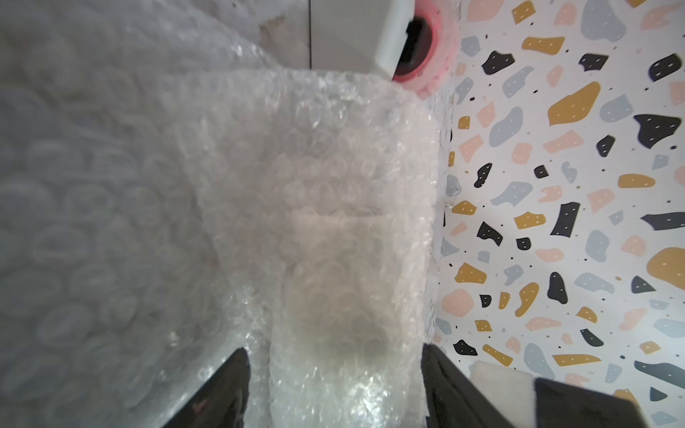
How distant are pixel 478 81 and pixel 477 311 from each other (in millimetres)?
394

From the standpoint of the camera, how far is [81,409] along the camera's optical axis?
0.232 ft

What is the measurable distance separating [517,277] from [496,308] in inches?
2.65

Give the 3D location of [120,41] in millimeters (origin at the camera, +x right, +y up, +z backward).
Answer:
(-63, 47, -68)

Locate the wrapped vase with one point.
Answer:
(341, 258)

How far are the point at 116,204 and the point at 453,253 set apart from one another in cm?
49.8

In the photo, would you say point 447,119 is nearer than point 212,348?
No

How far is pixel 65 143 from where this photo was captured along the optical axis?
0.204 ft

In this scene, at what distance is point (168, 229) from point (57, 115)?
38mm

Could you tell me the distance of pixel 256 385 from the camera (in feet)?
0.39

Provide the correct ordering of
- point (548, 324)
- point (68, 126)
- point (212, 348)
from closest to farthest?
point (68, 126) < point (212, 348) < point (548, 324)

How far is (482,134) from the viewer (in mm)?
414

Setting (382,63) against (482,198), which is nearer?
(382,63)

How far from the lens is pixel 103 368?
7.3 cm

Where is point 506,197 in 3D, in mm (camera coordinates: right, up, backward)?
(287, 32, -411)

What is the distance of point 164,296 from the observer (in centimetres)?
8.5

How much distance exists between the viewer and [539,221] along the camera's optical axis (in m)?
0.40

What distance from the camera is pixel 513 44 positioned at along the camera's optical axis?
0.37m
